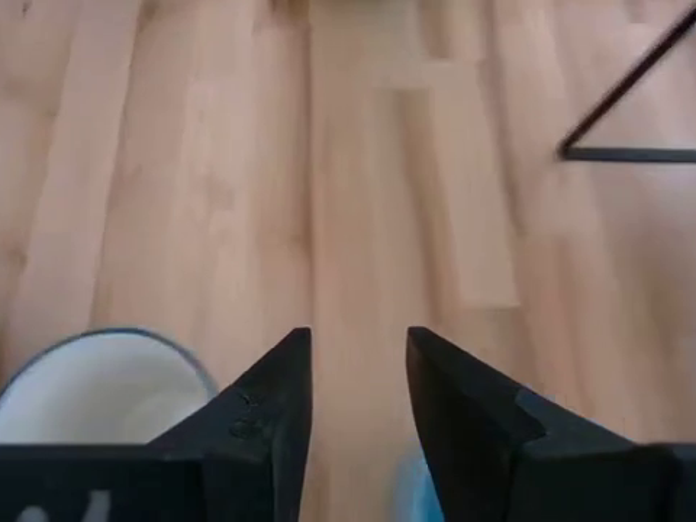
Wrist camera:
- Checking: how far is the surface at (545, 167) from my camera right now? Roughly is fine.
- 35 cm or so.
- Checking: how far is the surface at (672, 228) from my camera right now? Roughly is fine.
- 34 cm or so.
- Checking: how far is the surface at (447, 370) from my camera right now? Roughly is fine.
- 8 cm or so.
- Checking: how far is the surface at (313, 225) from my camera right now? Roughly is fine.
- 31 cm or so.
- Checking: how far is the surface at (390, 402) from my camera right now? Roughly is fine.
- 27 cm or so.
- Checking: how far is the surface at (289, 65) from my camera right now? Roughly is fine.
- 36 cm or so.
